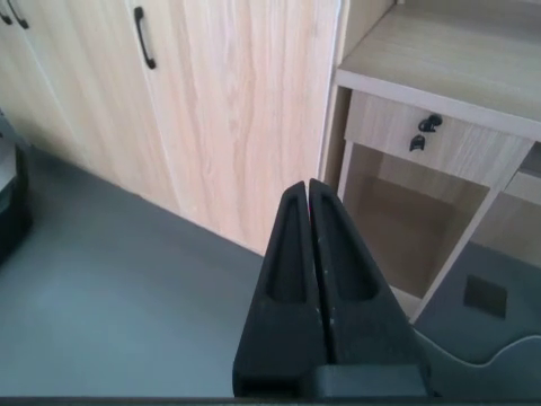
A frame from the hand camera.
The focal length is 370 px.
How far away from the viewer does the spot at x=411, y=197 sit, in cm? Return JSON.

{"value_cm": 112.2}

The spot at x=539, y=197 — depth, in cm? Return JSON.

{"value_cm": 58.1}

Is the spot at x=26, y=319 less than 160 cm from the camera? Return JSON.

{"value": true}

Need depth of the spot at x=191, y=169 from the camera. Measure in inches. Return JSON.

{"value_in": 36.7}

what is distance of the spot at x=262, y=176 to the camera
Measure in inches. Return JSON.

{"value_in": 32.4}

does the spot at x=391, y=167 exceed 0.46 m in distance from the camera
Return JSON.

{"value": true}

